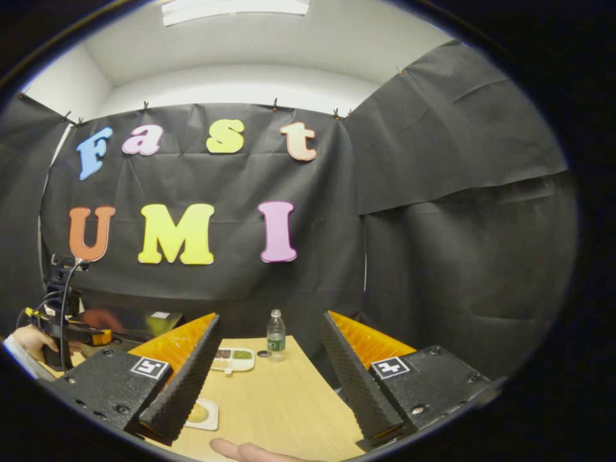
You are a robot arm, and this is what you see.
Of the two, the spot at (172, 335) and the spot at (300, 223), which is closest to the camera?
The spot at (172, 335).
Calculate the distance from the spot at (115, 196) to the spot at (195, 110). Roughly is fine.
71 cm.
Please report the distance between the lens and the spot at (344, 298). Roughly is fine.
102 cm.
How much farther from the viewer is the spot at (195, 110) than the spot at (115, 196)? Roughly is fine.
21 cm.
Distance of the spot at (128, 314) from the lens? Roughly is fine.
45 cm.
Distance of the spot at (339, 196) from the lens? Roughly is fine.
110 cm.
Using depth, how far is the spot at (339, 196) from the spot at (128, 314)? Roughly is fine.
114 cm.
Please determine how far apart the spot at (172, 335) and the spot at (300, 223) are. Roughly is fine.
92 cm.
